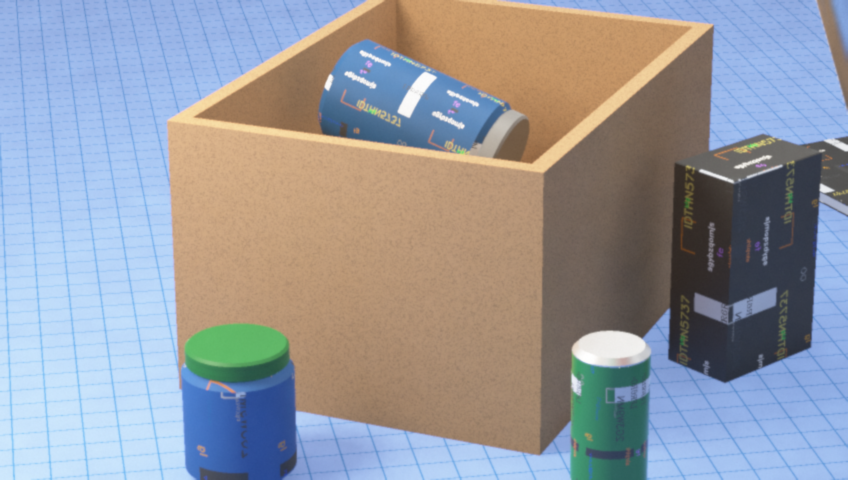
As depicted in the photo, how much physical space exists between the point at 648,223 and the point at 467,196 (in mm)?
264

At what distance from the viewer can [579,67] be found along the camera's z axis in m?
2.105

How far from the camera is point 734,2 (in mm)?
2926

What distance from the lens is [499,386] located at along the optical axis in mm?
1789

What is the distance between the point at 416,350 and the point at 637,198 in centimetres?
23.9

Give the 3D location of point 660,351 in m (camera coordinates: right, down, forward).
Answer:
(0.190, 0.090, 1.970)

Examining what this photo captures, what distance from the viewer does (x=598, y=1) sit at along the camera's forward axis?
2933 millimetres

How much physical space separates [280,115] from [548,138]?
0.279m

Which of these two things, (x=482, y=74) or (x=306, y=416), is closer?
(x=306, y=416)

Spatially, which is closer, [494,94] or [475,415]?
[475,415]

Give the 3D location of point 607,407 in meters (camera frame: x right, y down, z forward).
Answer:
(0.123, 0.112, 1.638)

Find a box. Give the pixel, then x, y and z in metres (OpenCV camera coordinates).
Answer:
[743,256], at (0.245, 0.013, 1.883)

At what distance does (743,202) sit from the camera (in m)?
1.865

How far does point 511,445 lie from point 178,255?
294 millimetres

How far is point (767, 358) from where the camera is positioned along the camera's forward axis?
1938 mm

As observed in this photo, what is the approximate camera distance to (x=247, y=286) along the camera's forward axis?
184.9 cm

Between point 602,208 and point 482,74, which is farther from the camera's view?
point 482,74

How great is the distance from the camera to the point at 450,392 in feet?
5.931
